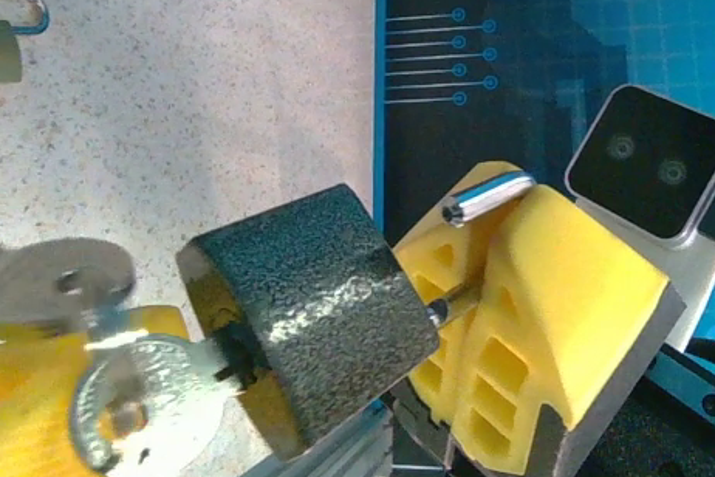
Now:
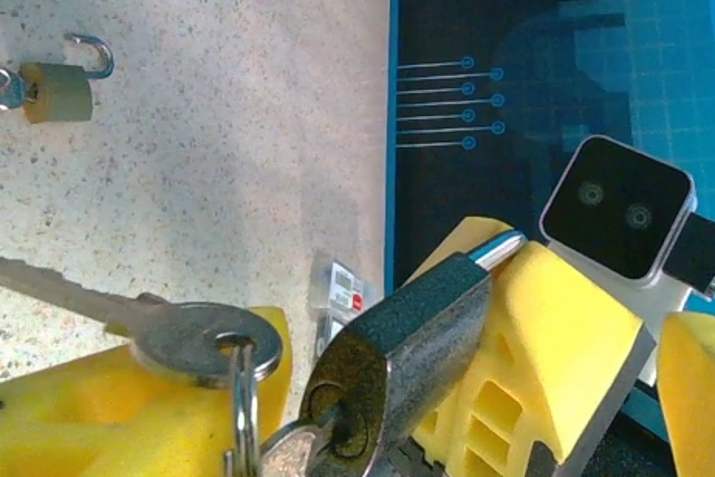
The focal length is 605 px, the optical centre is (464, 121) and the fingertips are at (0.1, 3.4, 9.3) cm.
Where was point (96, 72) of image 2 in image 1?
[29, 27]
